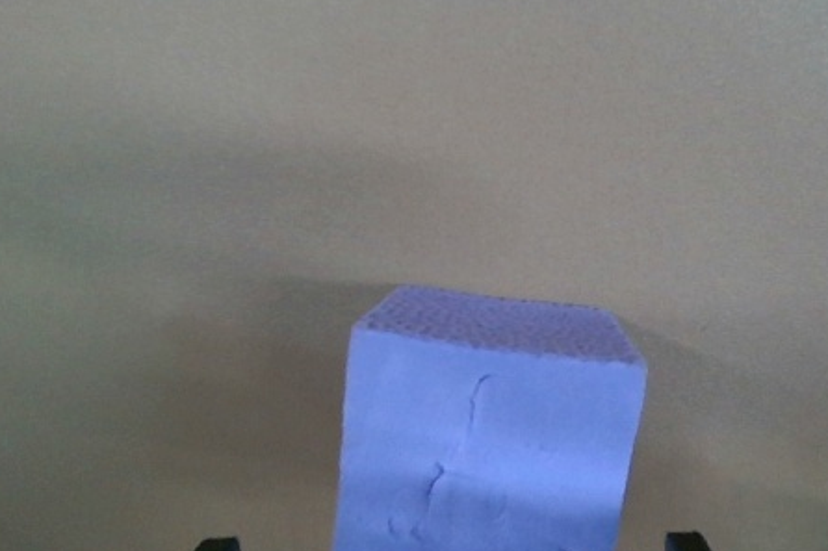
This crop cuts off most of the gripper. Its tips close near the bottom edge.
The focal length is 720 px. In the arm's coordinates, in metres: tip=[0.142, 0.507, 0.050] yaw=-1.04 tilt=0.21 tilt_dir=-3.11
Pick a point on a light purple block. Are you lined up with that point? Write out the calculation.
Light purple block: at (492, 409)
Going straight down, the gripper lands at: (456, 544)
Gap right in the picture ≈ 0.011 m
Gap up in the picture ≈ 0.045 m
Picture right, in the arm's axes = (cos(yaw), sin(yaw)) = (cos(-1.04), sin(-1.04)) = (0.506, -0.862)
Picture up, in the arm's axes = (-sin(yaw), cos(yaw)) = (0.862, 0.506)
Move = gap right × picture right + gap up × picture up = 0.011 × (0.506, -0.862) + 0.045 × (0.862, 0.506) = (0.044, 0.013) m
New position = tip + move = (0.142, 0.507) + (0.044, 0.013) = (0.186, 0.520) m
Length of the move = √(0.044² + 0.013²) = 0.046 m
Lined up (within 0.02 m)? 0.046 ≥ 0.02, so no
